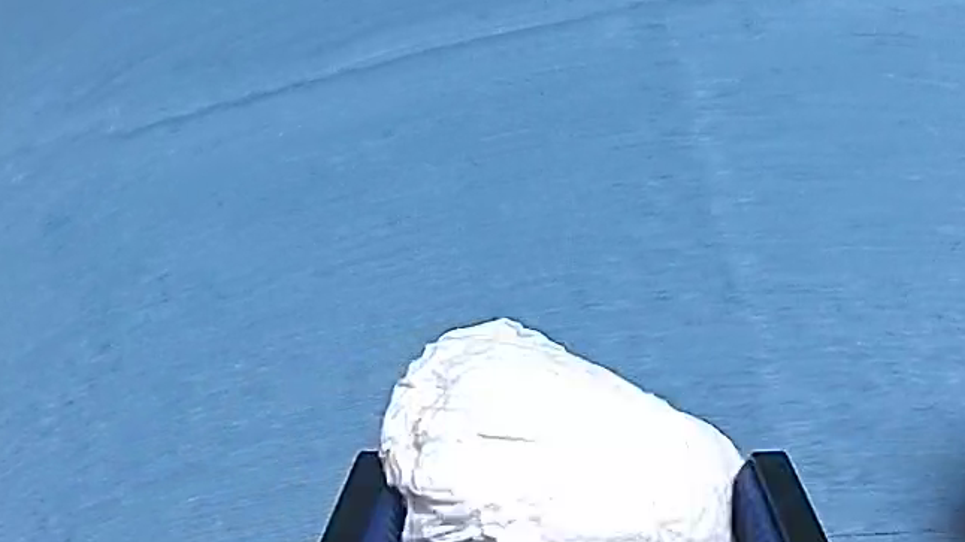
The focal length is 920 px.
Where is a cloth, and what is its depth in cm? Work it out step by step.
Pixel: (568, 508)
Edge pixels: (403, 530), (731, 535)
Apparent size = sqrt((731 - 403)^2 + (535 - 530)^2) = 328 px
Physical size ≈ 4.0 cm
Distance from the camera = focal length * physical size / apparent size = 920 * 4.0 / 328 = 11.2 cm
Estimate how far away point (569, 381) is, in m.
0.12
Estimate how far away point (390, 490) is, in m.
0.11
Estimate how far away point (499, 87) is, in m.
0.35
